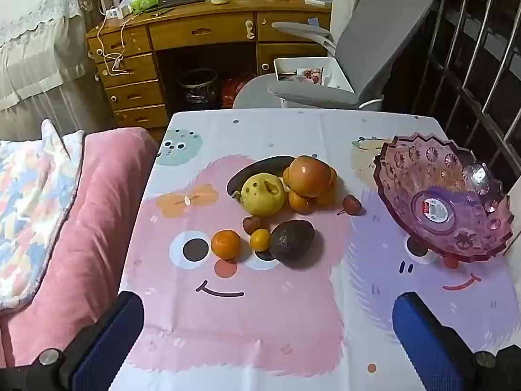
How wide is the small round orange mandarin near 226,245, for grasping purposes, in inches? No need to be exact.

2 inches.

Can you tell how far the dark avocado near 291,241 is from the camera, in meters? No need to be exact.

0.40 meters.

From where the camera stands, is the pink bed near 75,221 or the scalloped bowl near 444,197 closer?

The scalloped bowl.

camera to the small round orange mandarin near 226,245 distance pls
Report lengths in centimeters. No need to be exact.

42 centimeters.

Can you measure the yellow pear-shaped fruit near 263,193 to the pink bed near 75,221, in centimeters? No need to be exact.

53 centimeters.

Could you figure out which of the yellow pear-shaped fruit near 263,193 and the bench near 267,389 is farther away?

The yellow pear-shaped fruit.

